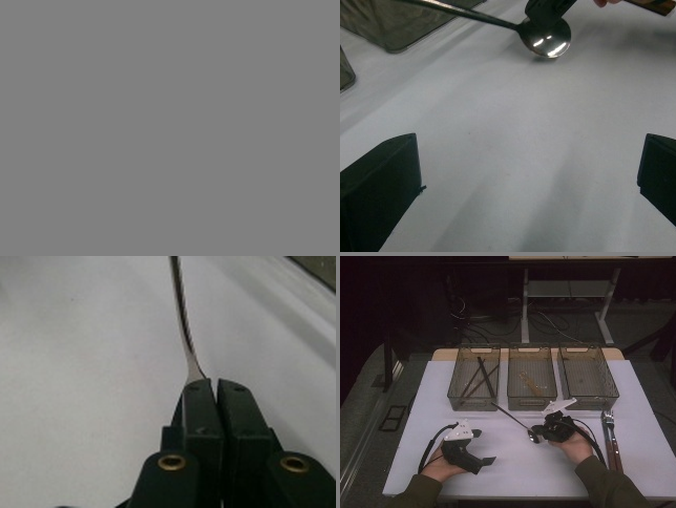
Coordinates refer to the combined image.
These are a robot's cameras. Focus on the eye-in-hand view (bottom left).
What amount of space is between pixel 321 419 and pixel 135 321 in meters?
0.09

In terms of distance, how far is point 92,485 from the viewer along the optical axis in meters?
0.14

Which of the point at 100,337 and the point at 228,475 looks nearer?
the point at 228,475

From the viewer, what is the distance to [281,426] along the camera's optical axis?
0.439 ft

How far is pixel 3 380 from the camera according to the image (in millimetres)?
163

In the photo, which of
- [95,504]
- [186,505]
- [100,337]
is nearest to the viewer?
[186,505]

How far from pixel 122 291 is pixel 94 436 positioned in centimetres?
7.7

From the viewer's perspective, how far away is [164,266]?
7.13 inches

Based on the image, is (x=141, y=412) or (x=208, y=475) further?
(x=141, y=412)

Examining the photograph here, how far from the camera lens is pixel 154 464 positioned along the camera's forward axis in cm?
6.9

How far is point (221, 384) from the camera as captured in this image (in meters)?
0.10

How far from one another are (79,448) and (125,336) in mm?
56

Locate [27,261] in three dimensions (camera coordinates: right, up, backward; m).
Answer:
(-0.080, 0.069, -0.197)

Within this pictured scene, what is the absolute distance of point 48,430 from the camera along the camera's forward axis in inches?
5.81

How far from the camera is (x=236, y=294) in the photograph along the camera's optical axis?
16.6 centimetres

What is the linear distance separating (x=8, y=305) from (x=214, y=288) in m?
0.11

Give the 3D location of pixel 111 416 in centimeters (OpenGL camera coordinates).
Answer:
(-2.4, -1.5, -14.6)

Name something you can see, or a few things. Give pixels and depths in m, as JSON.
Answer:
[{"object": "slim handle", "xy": [176, 278], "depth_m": 0.172}]
